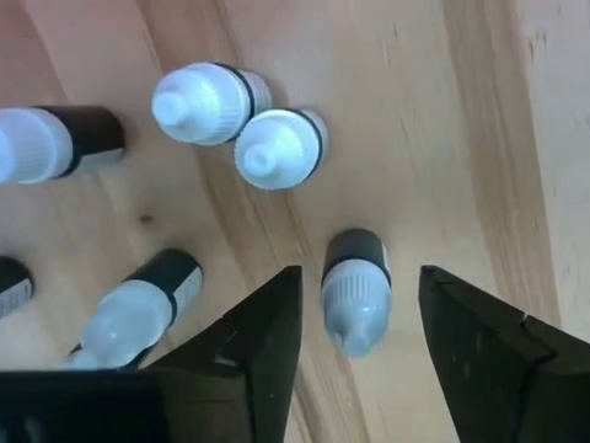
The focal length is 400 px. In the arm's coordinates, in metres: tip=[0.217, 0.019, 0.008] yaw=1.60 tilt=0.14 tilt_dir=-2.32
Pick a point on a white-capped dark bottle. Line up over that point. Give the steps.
White-capped dark bottle: at (22, 145)
Where the gripper would land: (369, 287)
Error right in the image ≈ -0.077 m
Error up in the image ≈ 0.040 m
Image right, in the arm's axes = (cos(yaw), sin(yaw)) = (cos(1.60), sin(1.60)) = (-0.029, 1.000)
Image up, in the arm's axes = (-sin(yaw), cos(yaw)) = (-1.000, -0.029)
Move = error right × image right + error up × image up = -0.077 × (-0.029, 1.000) + 0.040 × (-1.000, -0.029) = (-0.038, -0.078) m
Target = tip + move = (0.217, 0.019) + (-0.038, -0.078) = (0.179, -0.059) m
Distance to move = √((-0.038)² + (-0.078)²) = 0.087 m
Lined up before moving (within 0.02 m)? 0.087 ≥ 0.02, so no
